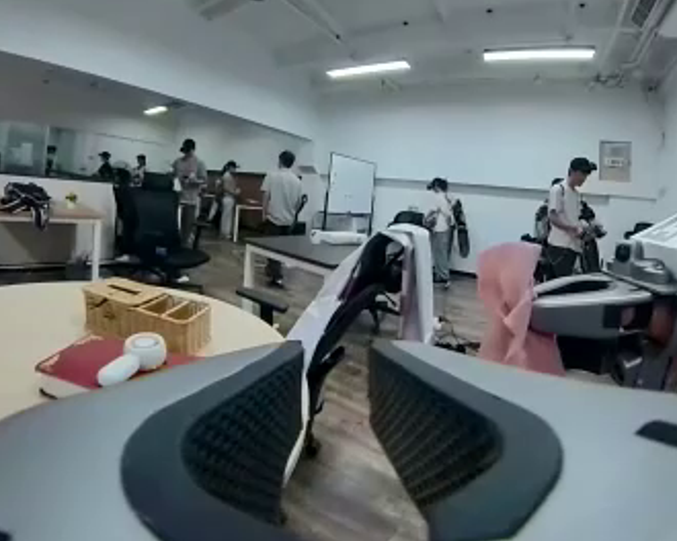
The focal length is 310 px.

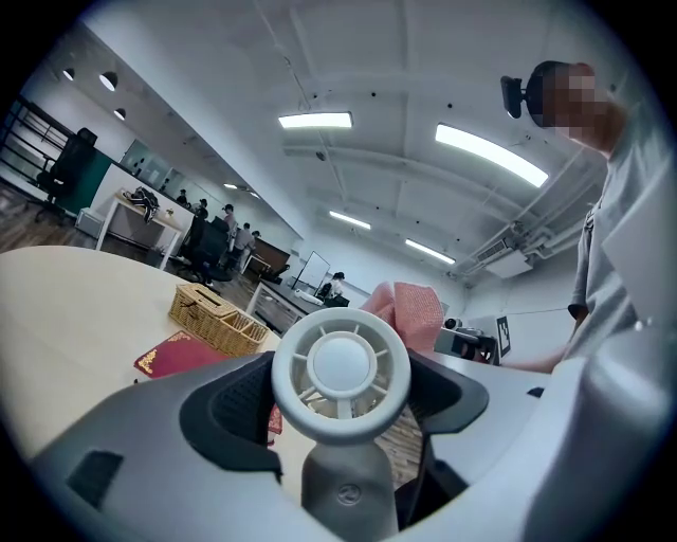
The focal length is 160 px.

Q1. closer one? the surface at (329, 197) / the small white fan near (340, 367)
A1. the small white fan near (340, 367)

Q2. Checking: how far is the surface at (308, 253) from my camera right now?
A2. approx. 5.35 m

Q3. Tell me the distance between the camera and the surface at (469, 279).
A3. approx. 3.84 m

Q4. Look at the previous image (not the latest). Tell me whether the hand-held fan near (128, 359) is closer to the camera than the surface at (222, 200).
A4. yes

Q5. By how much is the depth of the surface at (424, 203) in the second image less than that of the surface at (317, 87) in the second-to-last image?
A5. 2.11 m

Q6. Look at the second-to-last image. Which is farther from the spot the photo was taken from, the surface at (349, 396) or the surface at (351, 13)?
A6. the surface at (351, 13)

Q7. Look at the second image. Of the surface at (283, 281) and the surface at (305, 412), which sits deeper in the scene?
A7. the surface at (283, 281)

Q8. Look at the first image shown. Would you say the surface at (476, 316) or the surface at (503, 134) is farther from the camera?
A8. the surface at (503, 134)

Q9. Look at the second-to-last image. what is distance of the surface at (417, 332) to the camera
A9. approx. 0.84 m

